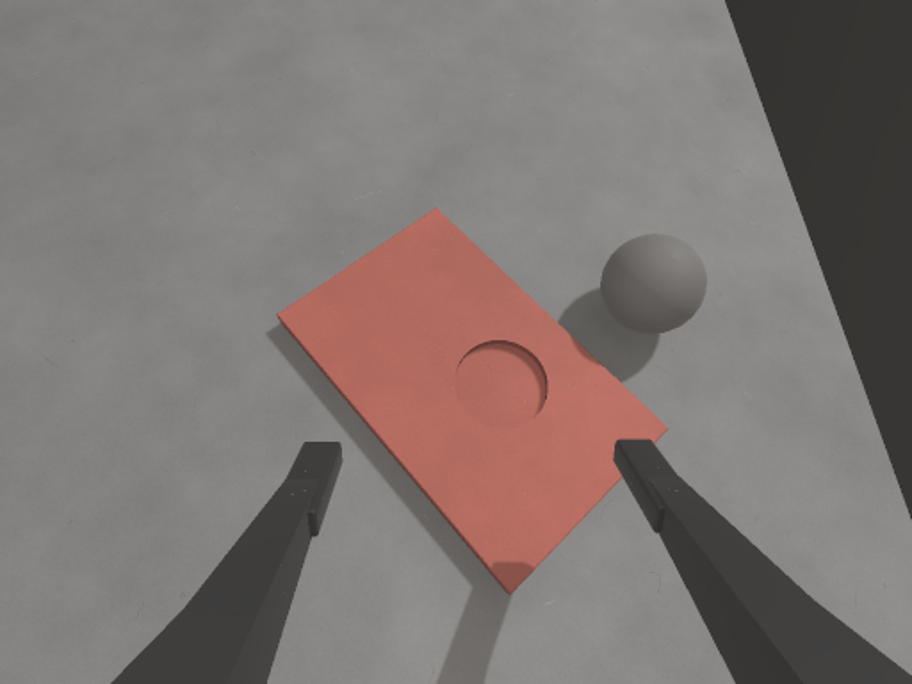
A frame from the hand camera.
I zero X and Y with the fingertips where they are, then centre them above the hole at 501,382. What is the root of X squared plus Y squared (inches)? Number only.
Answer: 1.5
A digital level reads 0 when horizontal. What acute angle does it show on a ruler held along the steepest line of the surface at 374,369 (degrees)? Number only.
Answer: 0
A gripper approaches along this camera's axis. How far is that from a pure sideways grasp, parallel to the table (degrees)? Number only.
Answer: 65
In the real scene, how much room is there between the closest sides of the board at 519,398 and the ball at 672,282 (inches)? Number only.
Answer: 0.7
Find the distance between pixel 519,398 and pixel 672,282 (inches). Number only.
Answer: 2.8
